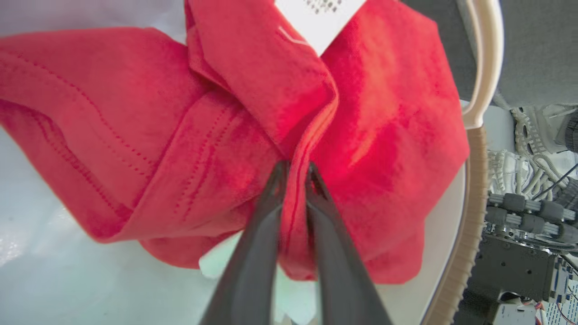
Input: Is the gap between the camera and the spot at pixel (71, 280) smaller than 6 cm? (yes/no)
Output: No
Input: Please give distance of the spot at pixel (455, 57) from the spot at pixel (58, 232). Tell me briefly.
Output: approx 37.2 cm
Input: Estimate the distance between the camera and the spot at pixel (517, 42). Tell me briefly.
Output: Estimated at 18.7 cm.
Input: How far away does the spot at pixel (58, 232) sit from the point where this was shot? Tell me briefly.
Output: 11.8 cm from the camera.
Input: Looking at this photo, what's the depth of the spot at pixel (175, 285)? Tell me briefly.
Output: Looks like 15.3 cm.
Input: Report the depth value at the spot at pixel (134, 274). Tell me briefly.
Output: Estimated at 14.1 cm.
